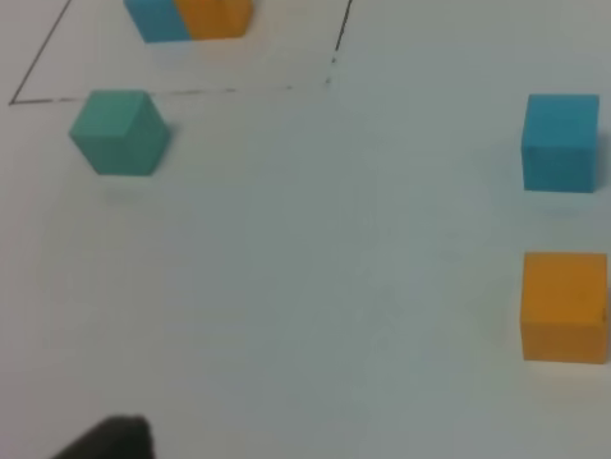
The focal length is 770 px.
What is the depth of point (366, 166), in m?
0.466
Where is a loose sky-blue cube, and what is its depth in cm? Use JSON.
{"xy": [561, 143], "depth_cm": 40.7}
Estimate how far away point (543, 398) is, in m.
0.361
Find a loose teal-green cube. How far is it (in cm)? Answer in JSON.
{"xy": [119, 132], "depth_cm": 46.4}
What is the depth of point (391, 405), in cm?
37.1
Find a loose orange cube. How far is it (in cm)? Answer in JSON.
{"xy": [563, 306], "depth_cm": 35.2}
